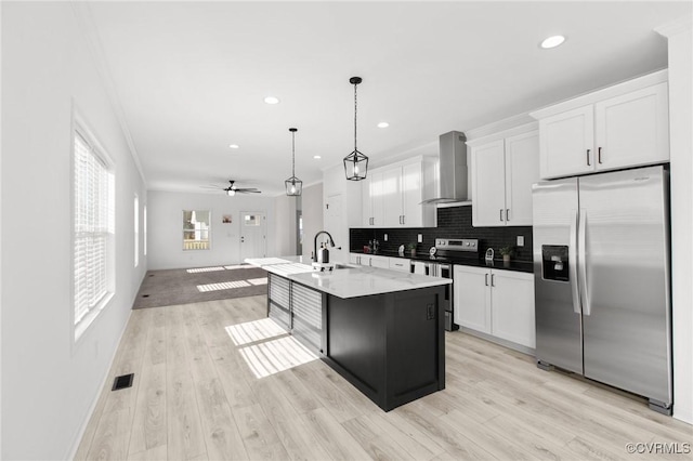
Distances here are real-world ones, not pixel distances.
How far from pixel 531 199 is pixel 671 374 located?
1.92 meters

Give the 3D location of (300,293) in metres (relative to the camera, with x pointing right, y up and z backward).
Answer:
(-0.54, -0.74, -3.77)

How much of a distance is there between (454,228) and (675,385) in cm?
292

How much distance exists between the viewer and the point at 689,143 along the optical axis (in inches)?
85.4

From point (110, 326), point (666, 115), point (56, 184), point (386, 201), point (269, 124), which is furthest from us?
point (386, 201)

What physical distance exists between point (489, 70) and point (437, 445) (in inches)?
114

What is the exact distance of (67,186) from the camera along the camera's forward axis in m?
1.86

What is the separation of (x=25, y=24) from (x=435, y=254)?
15.5 feet

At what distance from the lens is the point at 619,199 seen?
2.49m

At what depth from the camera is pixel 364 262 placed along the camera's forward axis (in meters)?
5.85

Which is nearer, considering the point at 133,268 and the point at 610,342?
the point at 610,342

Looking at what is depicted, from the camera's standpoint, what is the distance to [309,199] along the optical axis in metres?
9.64

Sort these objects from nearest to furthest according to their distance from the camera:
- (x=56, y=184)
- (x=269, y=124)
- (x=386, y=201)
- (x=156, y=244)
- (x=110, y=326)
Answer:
(x=56, y=184) < (x=110, y=326) < (x=269, y=124) < (x=386, y=201) < (x=156, y=244)

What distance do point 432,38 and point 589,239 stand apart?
2047 millimetres

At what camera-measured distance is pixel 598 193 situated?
262 centimetres

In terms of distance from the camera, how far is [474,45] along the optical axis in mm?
2424

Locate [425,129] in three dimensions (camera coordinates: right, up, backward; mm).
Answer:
(1073, 1383, -4406)

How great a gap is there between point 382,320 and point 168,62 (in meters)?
2.68

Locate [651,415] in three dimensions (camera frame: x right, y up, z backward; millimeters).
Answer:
(2151, -1303, -2275)

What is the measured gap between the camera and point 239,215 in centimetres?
1197

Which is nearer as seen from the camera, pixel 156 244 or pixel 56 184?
pixel 56 184

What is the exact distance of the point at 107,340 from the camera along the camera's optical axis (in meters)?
3.08

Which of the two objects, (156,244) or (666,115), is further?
(156,244)
